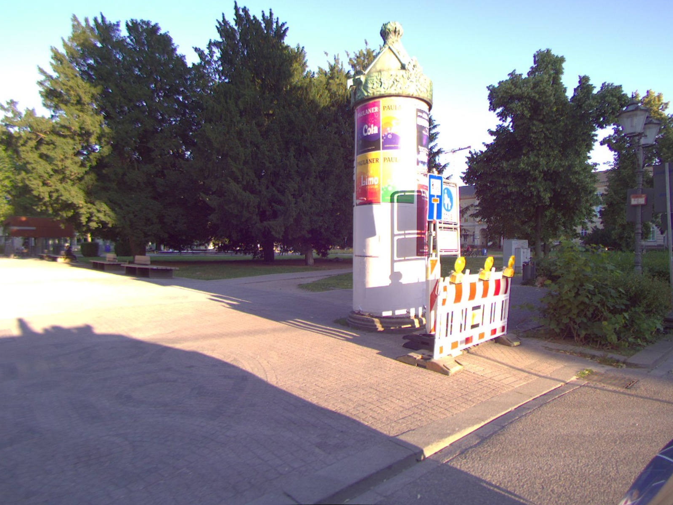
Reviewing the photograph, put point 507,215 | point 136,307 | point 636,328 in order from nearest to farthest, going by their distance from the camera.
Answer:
point 636,328
point 136,307
point 507,215

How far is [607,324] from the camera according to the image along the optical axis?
21.1 ft

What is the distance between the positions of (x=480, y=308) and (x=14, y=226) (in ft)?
164

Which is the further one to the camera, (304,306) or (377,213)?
(304,306)

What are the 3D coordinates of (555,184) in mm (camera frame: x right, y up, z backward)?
(14349, 4269, -27378)

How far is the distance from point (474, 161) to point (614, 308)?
2048 cm

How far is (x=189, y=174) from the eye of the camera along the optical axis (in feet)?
83.9

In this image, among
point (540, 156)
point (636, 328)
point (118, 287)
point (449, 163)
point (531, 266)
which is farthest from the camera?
point (449, 163)

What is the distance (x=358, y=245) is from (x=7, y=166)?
8059cm

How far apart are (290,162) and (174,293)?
11544 mm

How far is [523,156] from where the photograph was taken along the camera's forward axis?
938 inches

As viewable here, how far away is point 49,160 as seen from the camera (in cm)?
2371

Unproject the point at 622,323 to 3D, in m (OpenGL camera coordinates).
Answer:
(4.43, -1.06, -6.49)

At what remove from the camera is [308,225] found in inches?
788

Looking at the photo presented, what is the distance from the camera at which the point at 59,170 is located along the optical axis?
86.8 ft

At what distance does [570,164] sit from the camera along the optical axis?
23192 millimetres

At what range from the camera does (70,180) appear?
25851 millimetres

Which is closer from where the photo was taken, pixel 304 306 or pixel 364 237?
pixel 364 237

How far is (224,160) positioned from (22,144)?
12437 millimetres

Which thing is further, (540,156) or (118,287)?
(540,156)

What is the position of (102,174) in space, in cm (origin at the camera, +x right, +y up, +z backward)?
(-1501, 483, -2660)

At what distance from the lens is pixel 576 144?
949 inches

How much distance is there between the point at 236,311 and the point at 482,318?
4.90 m
